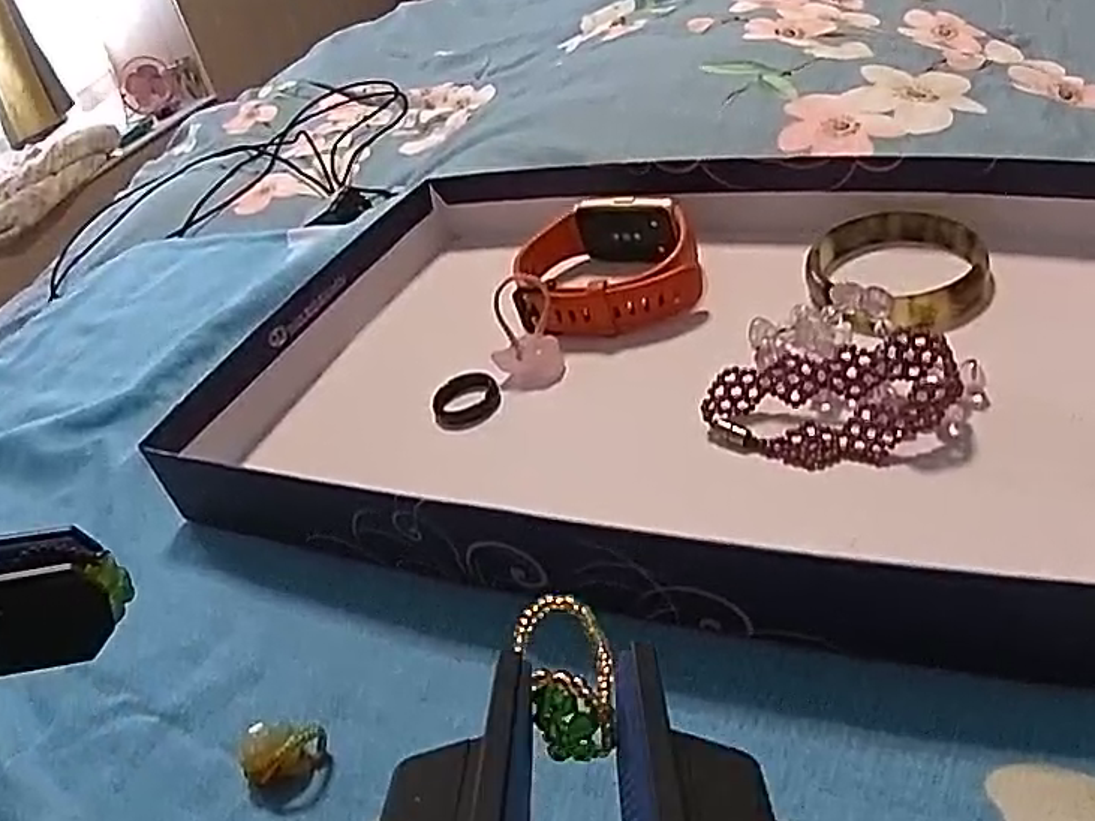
With fingers that open to 5 in, is the orange watch narrow enough for the gripper to close around it? True or false?
Answer:
true
Which way in the image, up or down, should the robot move the pink charm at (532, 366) to put it at the orange watch?
Answer:
up
